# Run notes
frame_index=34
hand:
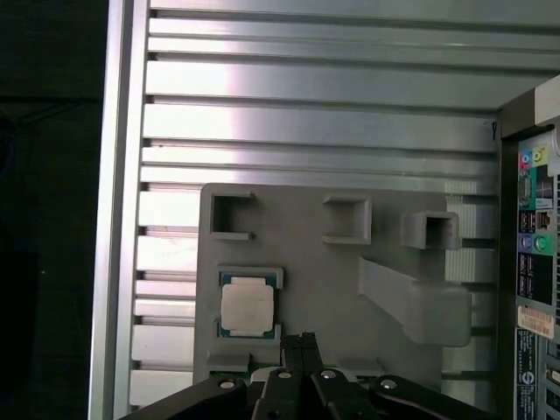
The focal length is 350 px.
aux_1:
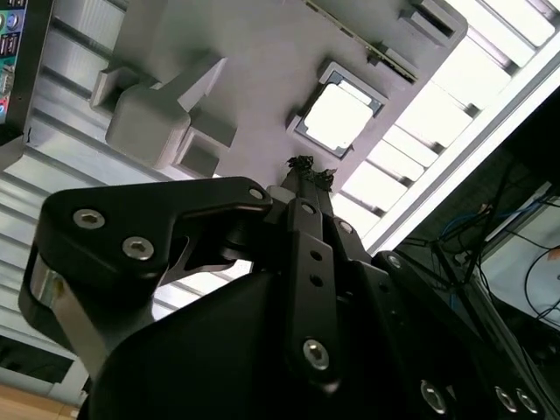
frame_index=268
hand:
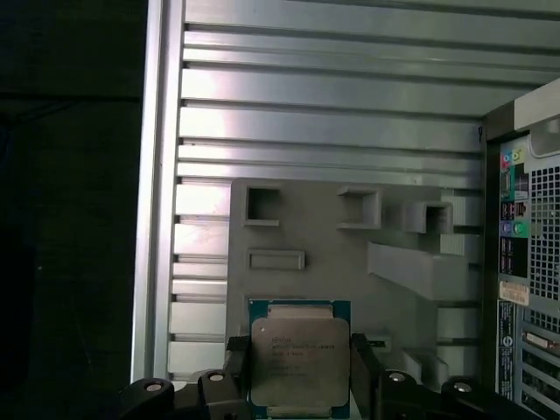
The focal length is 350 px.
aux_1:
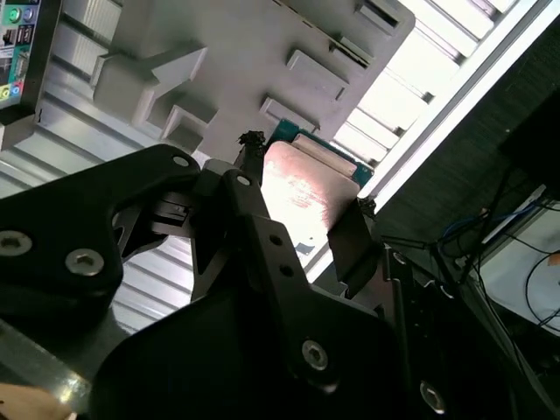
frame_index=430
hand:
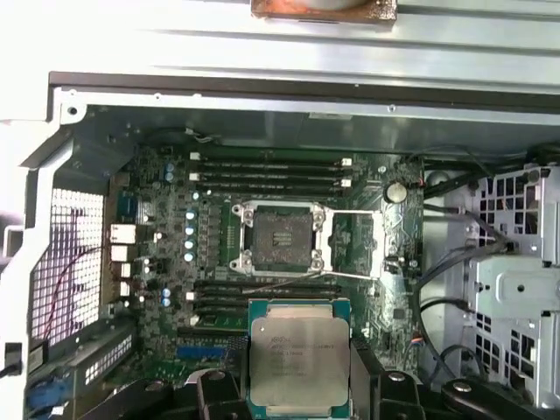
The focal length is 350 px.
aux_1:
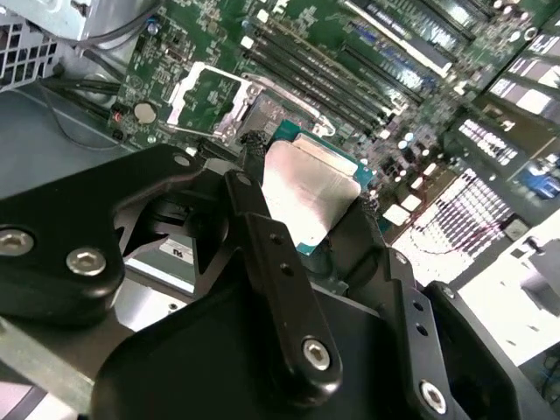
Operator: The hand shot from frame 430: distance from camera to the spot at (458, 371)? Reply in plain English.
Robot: It's about 36.3 cm away.
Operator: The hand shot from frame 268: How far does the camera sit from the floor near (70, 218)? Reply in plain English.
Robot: Roughly 116.6 cm.
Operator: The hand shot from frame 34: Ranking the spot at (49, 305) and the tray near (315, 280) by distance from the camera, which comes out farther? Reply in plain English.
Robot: It's the spot at (49, 305).
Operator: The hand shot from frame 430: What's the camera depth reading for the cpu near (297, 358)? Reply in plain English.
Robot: Its depth is about 15.0 cm.
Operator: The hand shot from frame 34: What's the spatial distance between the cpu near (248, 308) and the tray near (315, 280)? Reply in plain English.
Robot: roughly 6.2 cm
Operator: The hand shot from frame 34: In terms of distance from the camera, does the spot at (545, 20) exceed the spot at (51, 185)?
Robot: No.
